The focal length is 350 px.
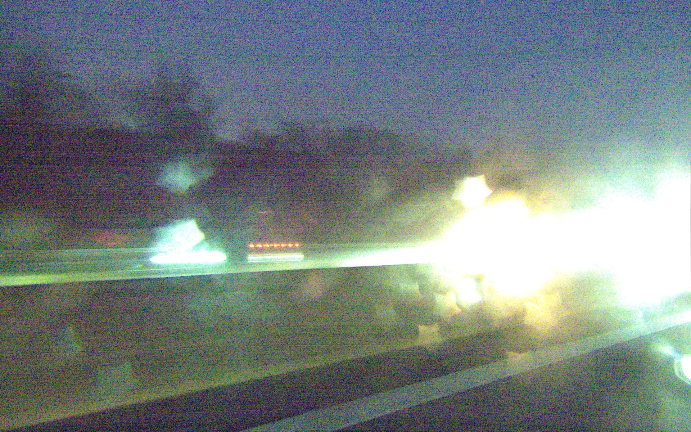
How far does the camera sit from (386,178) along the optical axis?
51864mm

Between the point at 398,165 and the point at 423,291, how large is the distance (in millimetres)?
49399

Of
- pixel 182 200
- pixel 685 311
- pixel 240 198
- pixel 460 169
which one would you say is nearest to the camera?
pixel 685 311

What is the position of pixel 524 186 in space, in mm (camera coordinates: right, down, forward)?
(21963, -3814, 44152)

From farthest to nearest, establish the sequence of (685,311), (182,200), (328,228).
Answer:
(328,228), (182,200), (685,311)

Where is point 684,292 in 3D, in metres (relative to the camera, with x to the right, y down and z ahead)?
(7.59, 1.60, 7.99)

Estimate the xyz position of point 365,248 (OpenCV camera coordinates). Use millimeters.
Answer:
(1576, 2519, 31549)

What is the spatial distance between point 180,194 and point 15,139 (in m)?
14.3

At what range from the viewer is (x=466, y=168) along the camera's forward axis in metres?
60.0

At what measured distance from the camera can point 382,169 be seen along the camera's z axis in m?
51.2

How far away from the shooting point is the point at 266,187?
31060 mm

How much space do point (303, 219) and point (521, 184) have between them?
28.4 metres

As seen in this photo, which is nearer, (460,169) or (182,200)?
(182,200)

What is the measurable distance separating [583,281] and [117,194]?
2897 centimetres

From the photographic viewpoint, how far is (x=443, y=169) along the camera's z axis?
57.1 meters

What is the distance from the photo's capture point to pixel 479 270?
17.2 feet

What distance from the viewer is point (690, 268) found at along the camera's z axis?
30.1ft

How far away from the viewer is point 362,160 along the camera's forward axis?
4964 centimetres

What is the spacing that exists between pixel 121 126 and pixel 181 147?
11460 millimetres

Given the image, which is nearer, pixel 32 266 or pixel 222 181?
pixel 32 266

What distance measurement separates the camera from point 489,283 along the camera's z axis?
5324mm

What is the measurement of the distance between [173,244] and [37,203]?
9.52 metres
